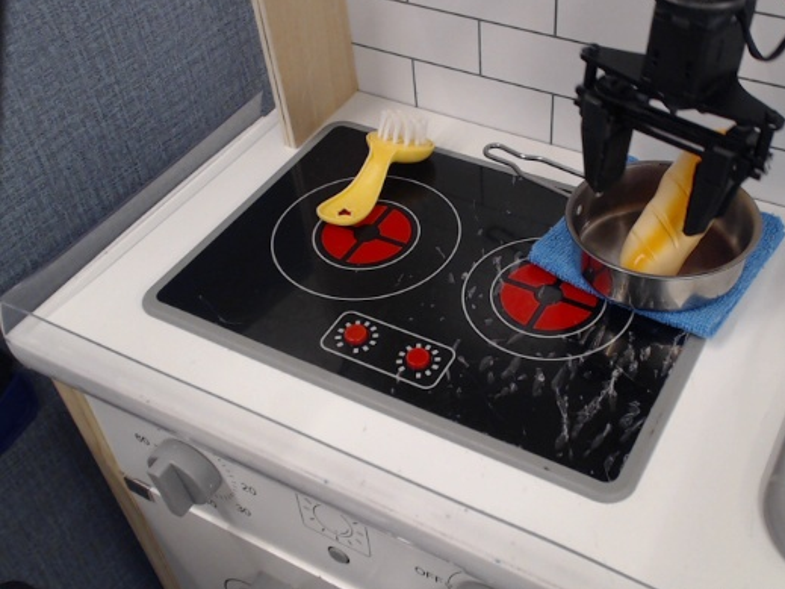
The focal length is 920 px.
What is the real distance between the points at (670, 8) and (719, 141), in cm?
6.7
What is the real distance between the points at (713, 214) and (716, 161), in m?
0.03
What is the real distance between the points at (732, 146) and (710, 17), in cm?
5.9
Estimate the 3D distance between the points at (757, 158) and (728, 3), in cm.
6.9
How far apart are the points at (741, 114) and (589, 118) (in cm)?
7.6
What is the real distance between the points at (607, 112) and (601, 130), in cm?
1.0
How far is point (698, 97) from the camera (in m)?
0.41
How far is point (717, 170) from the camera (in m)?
0.41
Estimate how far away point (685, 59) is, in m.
0.40
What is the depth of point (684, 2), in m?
0.38
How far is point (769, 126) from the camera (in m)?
0.40
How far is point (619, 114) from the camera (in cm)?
44.3
